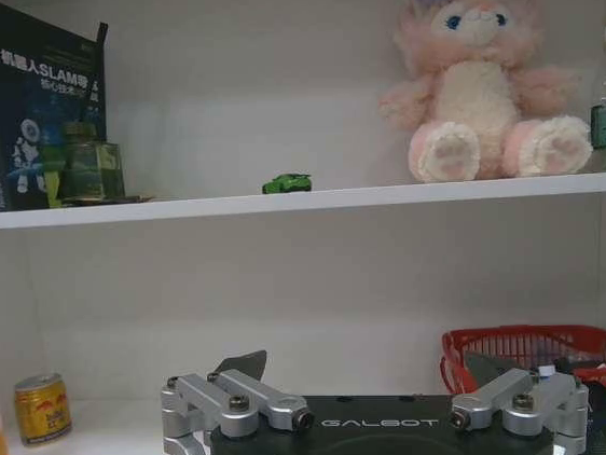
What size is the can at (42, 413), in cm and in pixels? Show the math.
Real size ≈ 9.7 cm
Opposite edges: (36, 377), (48, 442)
Size in the image = √((48 - 36)² + (442 - 377)²) = 66 px
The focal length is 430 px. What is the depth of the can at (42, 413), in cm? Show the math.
Distance = focal length · real size / size in the image = 430 · 9.7 / 66 = 63.2 cm
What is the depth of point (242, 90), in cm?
66.0
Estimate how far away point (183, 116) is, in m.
0.676
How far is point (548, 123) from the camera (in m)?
0.436
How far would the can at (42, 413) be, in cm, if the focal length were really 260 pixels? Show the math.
Distance = focal length · real size / size in the image = 260 · 9.7 / 66 = 38.2 cm
